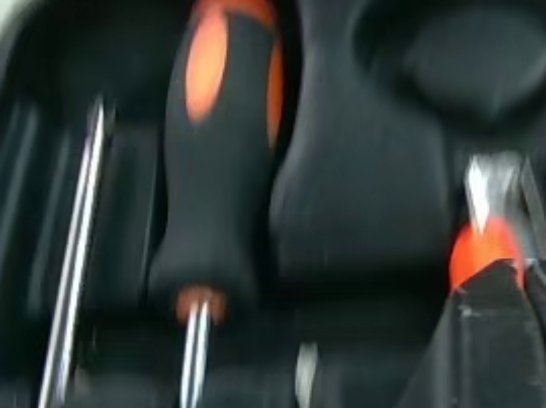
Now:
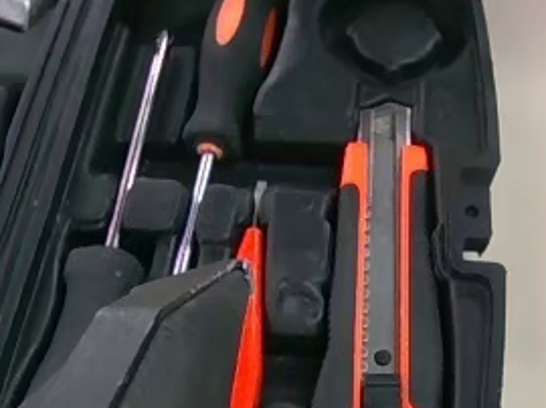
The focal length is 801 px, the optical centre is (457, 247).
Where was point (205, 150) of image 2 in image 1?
[192, 307]
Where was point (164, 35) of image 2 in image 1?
[99, 114]
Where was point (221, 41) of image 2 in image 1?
[196, 111]
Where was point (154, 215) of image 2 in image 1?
out of view
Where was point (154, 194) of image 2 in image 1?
out of view
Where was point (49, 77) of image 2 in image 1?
out of view
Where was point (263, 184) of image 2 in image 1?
[311, 356]
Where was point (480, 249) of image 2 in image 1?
out of view
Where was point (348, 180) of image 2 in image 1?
hidden
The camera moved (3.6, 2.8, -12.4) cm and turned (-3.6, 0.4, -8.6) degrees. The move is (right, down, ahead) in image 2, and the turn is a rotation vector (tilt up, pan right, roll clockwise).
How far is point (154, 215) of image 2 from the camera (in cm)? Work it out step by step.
Same point in image 1: out of view, so can't triangulate
Depth ≈ 25.0 cm
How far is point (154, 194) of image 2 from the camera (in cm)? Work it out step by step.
Same point in image 1: out of view, so can't triangulate
Depth ≈ 25.3 cm
